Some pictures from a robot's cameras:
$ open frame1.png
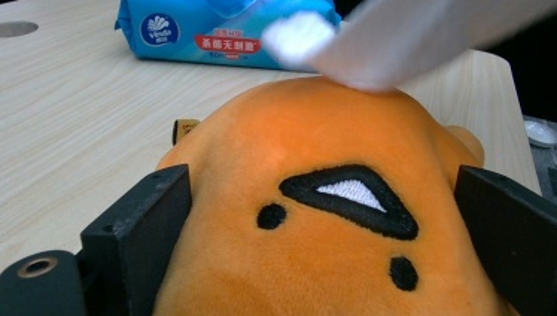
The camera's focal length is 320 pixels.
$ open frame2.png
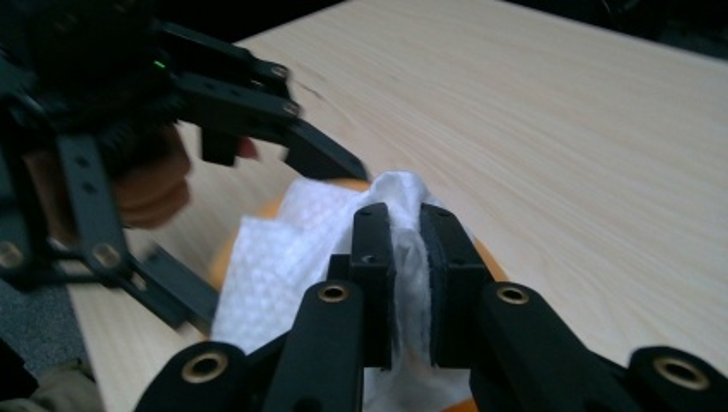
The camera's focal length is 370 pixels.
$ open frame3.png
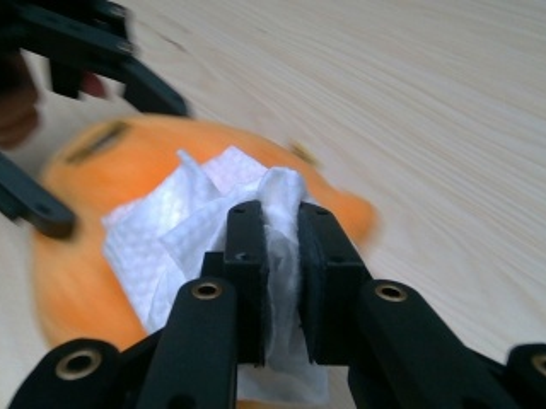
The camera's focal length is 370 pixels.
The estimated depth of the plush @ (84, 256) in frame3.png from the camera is 104 mm.
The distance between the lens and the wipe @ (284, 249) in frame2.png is 108 mm.
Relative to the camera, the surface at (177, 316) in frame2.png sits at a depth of 111 mm.
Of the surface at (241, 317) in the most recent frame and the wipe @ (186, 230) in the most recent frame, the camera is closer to the surface at (241, 317) in the most recent frame.
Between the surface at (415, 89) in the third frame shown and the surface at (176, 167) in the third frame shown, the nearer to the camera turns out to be the surface at (176, 167) in the third frame shown.
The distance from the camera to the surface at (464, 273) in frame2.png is 71 mm.
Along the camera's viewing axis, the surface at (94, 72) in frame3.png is 170 mm out.
